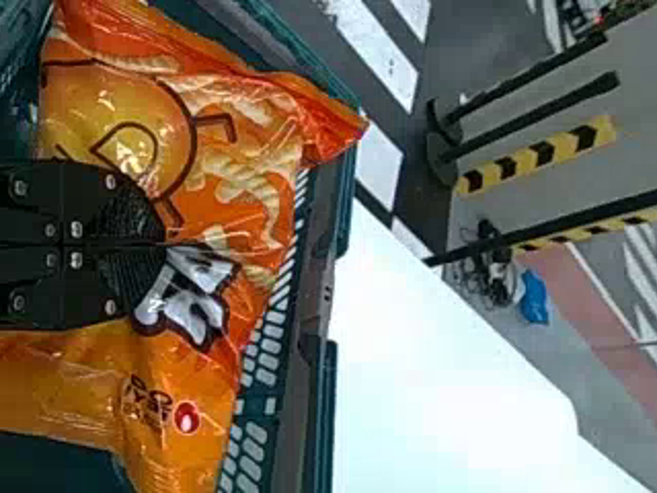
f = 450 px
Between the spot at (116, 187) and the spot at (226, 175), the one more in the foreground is the spot at (116, 187).
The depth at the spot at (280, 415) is 10.5 inches.
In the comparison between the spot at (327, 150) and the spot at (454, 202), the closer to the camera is the spot at (327, 150).
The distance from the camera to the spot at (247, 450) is 10.8 inches.
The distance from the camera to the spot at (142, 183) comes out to 8.7 inches.
